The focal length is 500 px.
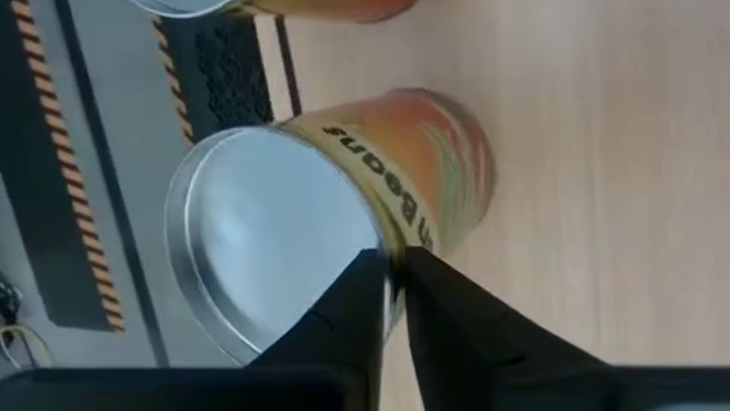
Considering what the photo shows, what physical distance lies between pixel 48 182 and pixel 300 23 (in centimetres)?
184.6

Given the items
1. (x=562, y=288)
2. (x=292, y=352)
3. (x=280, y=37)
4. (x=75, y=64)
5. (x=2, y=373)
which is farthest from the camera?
(x=2, y=373)

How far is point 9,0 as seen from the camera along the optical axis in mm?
1504

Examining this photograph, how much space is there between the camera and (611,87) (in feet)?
0.553

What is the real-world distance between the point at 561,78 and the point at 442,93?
0.043 metres

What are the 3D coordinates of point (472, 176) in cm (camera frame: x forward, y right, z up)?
(17.1, 3.7, 1.0)

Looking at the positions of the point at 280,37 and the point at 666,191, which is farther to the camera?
the point at 280,37

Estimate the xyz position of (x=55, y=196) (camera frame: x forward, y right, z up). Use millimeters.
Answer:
(1703, -1098, 32)

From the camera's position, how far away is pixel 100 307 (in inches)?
71.52

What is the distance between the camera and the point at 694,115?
6.35 inches

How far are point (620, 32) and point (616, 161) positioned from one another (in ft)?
0.141

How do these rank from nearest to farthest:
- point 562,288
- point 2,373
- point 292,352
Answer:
1. point 292,352
2. point 562,288
3. point 2,373

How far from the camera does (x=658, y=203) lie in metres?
0.173

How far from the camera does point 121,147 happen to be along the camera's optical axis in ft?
4.863

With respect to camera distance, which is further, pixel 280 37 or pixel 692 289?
pixel 280 37

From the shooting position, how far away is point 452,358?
0.074 meters

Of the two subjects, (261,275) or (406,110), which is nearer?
(261,275)

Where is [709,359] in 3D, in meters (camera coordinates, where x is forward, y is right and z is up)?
(0.181, 0.122, -0.055)

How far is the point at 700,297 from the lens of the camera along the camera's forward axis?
0.579 feet

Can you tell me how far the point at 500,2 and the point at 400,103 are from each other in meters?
0.052

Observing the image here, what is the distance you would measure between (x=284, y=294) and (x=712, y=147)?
14.3 centimetres

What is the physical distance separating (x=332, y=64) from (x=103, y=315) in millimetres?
1940

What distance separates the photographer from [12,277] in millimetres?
2008
